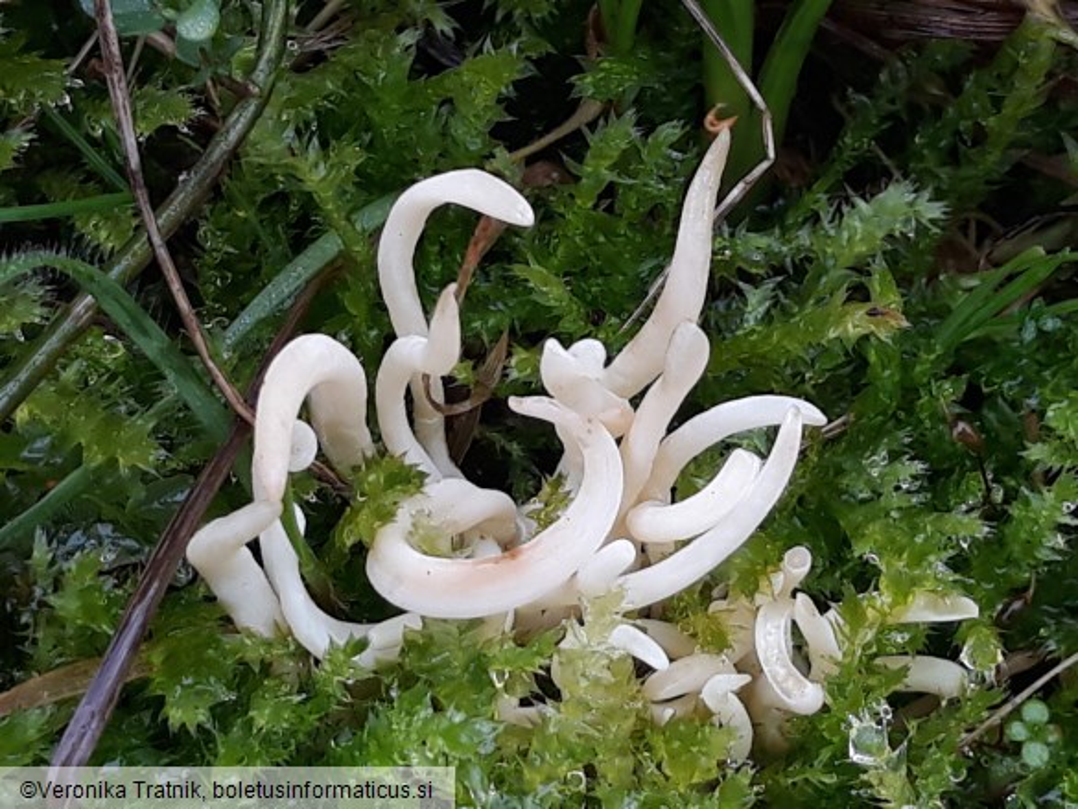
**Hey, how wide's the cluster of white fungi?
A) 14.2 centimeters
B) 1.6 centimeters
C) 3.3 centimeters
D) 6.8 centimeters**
D

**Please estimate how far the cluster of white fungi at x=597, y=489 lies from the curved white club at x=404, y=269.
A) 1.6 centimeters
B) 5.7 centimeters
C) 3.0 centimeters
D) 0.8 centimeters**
C

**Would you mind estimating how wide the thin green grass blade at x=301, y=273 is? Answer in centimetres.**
0.3 centimeters

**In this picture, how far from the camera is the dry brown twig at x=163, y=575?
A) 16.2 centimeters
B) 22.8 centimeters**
A

